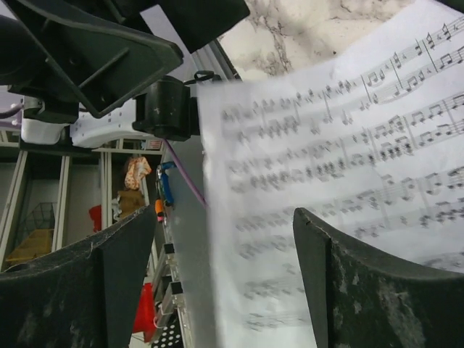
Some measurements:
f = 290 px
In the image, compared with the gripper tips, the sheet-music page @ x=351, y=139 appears higher.
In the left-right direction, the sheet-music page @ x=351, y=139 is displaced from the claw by 9 cm right.
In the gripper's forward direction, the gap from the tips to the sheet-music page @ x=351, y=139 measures 6 cm.
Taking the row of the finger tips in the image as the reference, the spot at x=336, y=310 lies below it.
